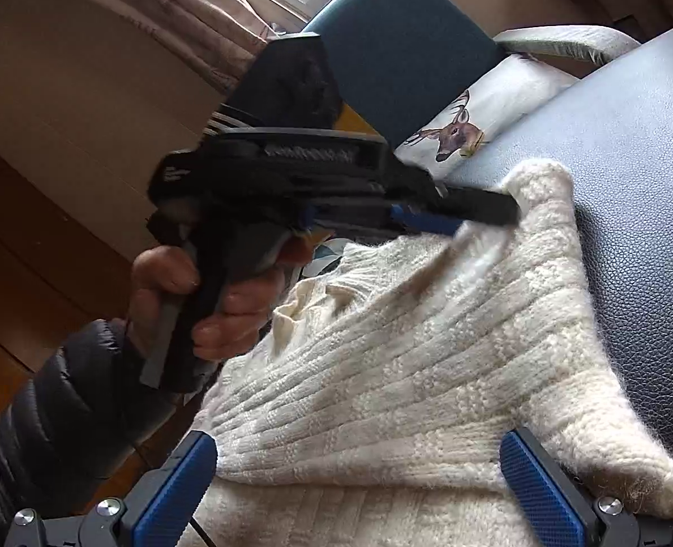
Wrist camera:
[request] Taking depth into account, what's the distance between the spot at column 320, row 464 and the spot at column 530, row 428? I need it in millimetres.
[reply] about 112 millimetres
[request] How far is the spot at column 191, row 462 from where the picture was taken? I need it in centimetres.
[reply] about 8.7 centimetres
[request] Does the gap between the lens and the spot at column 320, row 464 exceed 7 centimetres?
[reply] yes
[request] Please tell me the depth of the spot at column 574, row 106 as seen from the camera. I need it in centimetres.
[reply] about 20.8 centimetres
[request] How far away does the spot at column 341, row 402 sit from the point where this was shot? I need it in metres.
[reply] about 0.185 metres
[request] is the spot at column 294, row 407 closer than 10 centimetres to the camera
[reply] no
